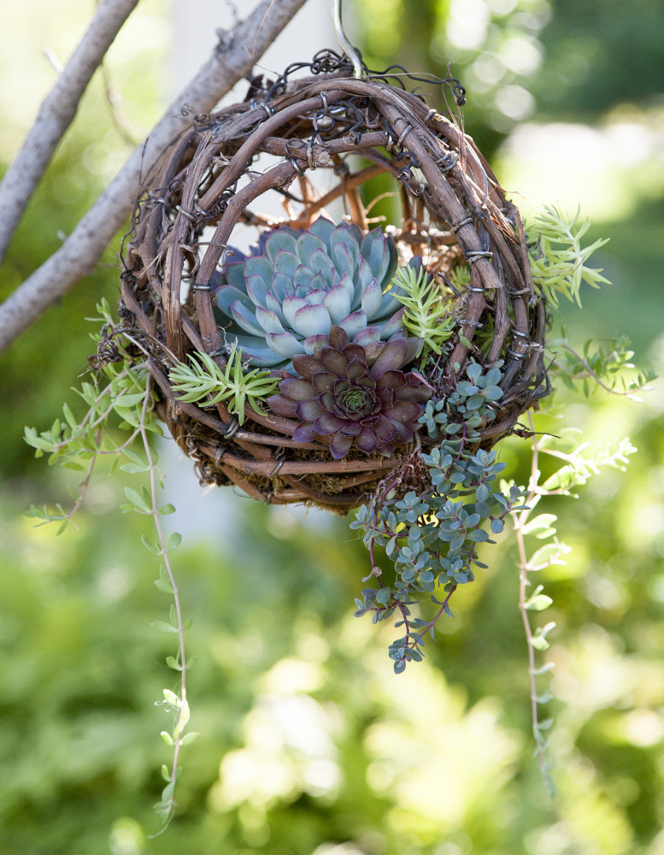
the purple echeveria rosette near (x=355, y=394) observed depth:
22.8 inches
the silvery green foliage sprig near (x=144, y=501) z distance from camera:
25.2 inches
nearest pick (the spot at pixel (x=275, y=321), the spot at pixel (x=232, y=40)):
the spot at pixel (x=275, y=321)
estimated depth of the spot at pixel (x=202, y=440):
24.8 inches
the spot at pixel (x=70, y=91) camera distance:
29.5 inches
